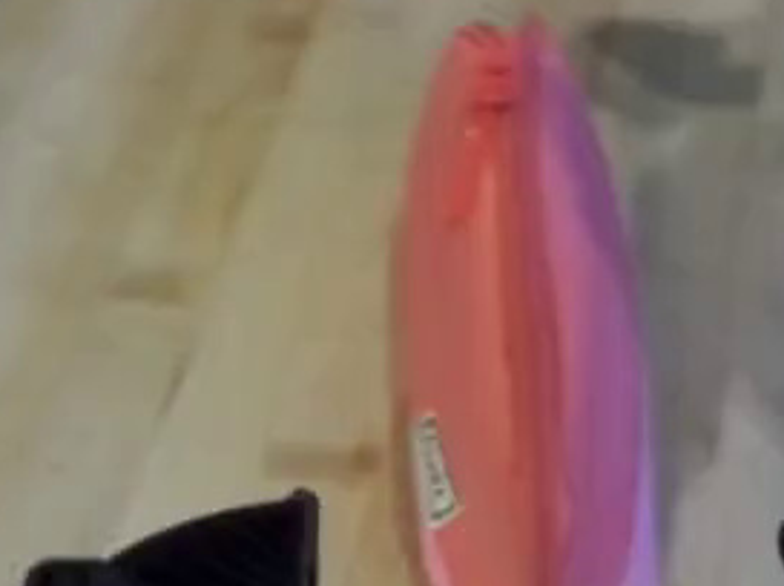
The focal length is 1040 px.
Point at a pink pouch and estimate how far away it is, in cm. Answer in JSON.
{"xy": [521, 360], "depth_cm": 31.7}
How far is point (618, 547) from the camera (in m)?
0.35
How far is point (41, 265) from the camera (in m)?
0.46
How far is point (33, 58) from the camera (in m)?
0.51
